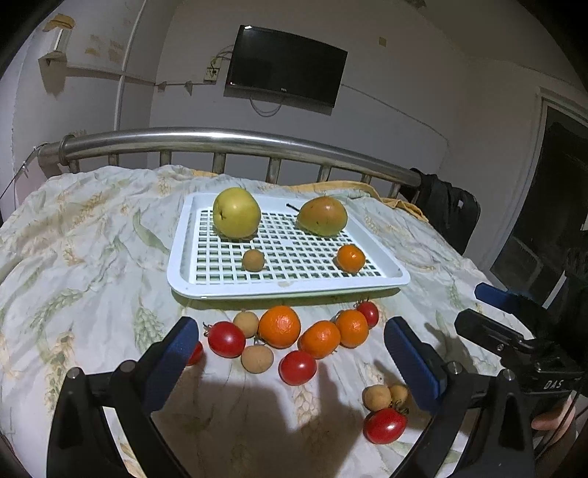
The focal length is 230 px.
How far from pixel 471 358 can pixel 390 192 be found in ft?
1.992

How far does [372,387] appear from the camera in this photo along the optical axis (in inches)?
6.61

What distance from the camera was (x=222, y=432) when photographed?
0.393 ft

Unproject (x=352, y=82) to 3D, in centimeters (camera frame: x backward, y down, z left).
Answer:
(-127.6, -125.9, -45.5)

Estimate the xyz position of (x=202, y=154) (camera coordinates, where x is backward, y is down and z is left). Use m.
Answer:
(-1.321, -0.653, 0.586)

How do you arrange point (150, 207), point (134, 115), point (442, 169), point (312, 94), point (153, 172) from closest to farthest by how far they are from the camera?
point (150, 207), point (153, 172), point (134, 115), point (312, 94), point (442, 169)

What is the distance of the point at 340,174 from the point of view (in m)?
1.642

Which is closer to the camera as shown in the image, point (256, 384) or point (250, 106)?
point (256, 384)

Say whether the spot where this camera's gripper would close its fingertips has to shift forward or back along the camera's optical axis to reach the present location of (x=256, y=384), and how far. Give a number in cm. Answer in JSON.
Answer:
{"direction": "forward", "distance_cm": 3.2}

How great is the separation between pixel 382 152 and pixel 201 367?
78.25 inches

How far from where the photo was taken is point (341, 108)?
4.564ft

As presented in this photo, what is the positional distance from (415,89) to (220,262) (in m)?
2.149

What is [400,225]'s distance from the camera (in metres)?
0.515

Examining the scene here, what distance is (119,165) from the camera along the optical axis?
0.417m

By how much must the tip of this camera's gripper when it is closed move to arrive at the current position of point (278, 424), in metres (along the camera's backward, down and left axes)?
(-0.005, 0.094, 0.009)

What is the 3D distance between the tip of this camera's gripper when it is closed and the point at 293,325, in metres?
0.071

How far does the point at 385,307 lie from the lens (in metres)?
0.283

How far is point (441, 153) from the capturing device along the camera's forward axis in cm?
180.4

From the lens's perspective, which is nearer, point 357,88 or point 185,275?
point 185,275

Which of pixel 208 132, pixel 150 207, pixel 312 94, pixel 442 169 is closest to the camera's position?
pixel 150 207

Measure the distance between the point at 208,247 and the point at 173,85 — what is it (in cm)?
145.1

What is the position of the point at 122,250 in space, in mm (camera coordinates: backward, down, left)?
(-239, -4, 222)

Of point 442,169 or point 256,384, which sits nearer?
point 256,384

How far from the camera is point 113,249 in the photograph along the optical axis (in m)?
0.236

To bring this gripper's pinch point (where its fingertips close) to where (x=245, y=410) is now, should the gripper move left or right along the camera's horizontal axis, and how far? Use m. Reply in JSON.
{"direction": "left", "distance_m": 0.034}

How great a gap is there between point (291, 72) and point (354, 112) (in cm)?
57.8

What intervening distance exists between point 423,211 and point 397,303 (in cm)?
58.7
